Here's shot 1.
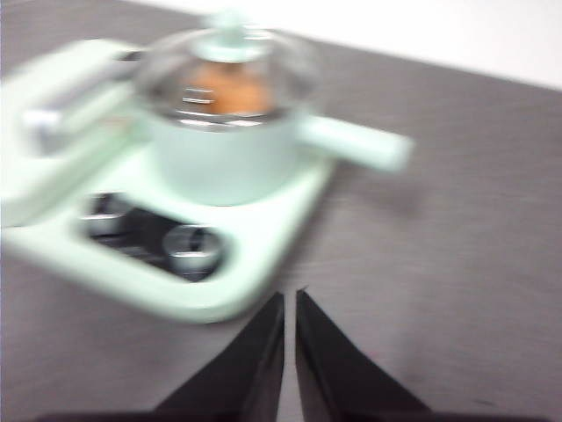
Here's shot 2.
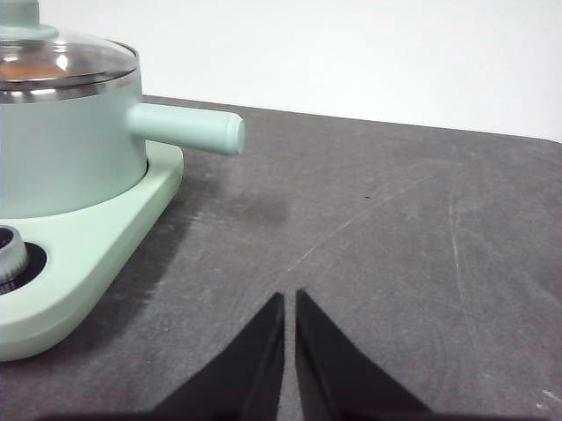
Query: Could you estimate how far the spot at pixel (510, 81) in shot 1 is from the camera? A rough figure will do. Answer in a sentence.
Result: From the lens, the spot at pixel (510, 81) in shot 1 is about 62 centimeters away.
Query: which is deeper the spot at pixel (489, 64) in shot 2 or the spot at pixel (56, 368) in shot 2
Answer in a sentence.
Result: Between the spot at pixel (56, 368) in shot 2 and the spot at pixel (489, 64) in shot 2, the one that lies farther from the camera is the spot at pixel (489, 64) in shot 2.
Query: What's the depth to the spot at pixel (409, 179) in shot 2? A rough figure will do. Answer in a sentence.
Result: Seen from the camera, the spot at pixel (409, 179) in shot 2 lies at a depth of 51 centimeters.
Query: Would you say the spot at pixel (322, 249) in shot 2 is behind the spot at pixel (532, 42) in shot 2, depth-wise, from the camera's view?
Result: No.
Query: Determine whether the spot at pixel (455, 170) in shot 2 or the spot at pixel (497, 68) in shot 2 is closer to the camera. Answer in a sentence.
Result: Of the spot at pixel (455, 170) in shot 2 and the spot at pixel (497, 68) in shot 2, nearest the camera position is the spot at pixel (455, 170) in shot 2.
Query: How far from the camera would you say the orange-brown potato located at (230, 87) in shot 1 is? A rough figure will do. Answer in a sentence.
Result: The estimated depth of the orange-brown potato located at (230, 87) in shot 1 from the camera is 32 centimeters.
